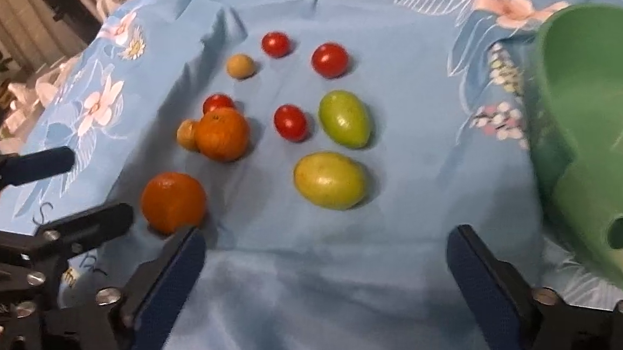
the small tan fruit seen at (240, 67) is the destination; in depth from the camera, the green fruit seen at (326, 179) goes farther
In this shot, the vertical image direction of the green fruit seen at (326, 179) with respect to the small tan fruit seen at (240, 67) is down.
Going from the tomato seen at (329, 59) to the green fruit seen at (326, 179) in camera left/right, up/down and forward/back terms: 2 millimeters left, 88 millimeters down and 82 millimeters back.
